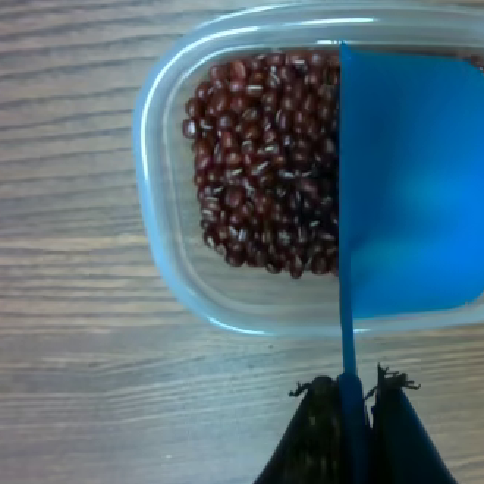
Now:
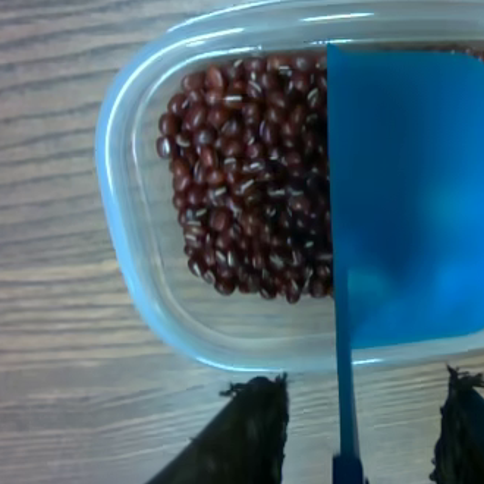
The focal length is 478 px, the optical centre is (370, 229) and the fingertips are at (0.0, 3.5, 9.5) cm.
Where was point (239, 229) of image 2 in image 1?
[252, 206]
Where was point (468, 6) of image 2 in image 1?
[463, 17]
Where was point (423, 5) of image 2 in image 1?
[423, 14]
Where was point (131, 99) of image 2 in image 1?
[165, 84]
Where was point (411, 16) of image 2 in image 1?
[412, 24]
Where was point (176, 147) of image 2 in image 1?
[200, 129]
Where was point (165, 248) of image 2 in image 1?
[185, 224]
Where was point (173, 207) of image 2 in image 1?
[194, 184]
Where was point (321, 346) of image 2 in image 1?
[322, 315]
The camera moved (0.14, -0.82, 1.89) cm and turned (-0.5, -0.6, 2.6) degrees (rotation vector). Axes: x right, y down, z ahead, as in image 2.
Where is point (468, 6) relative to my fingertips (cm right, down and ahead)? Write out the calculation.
Same point in image 1: (463, 17)
Lens distortion: small
With the camera's turn undone = (463, 17) rotated by (0.5, 0.6, -2.6) degrees = (459, 7)
Parallax in x = 459 − 468 = -9 px, too small to triangulate
Depth ≈ 14.0 cm
Right of the camera = (x − centre x) × depth / focal length = (468 − 370) × 14.0 / 478 = 2.9 cm
Down from the camera = (y − centre y) × depth / focal length = (6 − 229) × 14.0 / 478 = -6.5 cm
From the fingertips = (right, down, depth) − fingertips = (2.9, -6.5, 14.0) − (0.0, 3.5, 9.5) = (2.9, -10.0, 4.5) cm
Between the fingers? no
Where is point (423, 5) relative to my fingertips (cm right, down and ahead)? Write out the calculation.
Same point in image 1: (423, 14)
Lens distortion: small
With the camera's turn undone = (423, 14) rotated by (0.5, 0.6, -2.6) degrees = (418, 6)
Parallax in x = 418 − 423 = -5 px, too small to triangulate
Depth ≈ 13.8 cm
Right of the camera = (x − centre x) × depth / focal length = (423 − 370) × 13.8 / 478 = 1.5 cm
Down from the camera = (y − centre y) × depth / focal length = (5 − 229) × 13.8 / 478 = -6.5 cm
From the fingertips = (right, down, depth) − fingertips = (1.5, -6.5, 13.8) − (0.0, 3.5, 9.5) = (1.5, -10.0, 4.3) cm
Between the fingers? no
